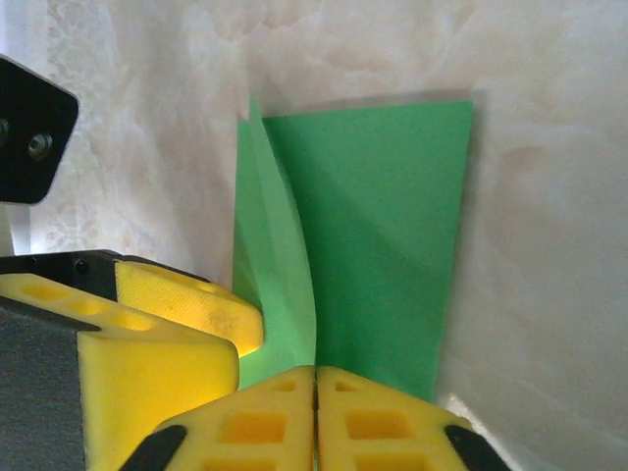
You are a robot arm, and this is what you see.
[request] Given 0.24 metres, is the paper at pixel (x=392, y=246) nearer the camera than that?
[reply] Yes.
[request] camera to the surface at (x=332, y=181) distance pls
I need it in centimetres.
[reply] ~11.7 centimetres.
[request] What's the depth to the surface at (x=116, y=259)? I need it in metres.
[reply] ~0.155 metres.
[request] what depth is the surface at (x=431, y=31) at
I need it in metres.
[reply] ~0.092 metres.
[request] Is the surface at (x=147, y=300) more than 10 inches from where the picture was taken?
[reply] No.
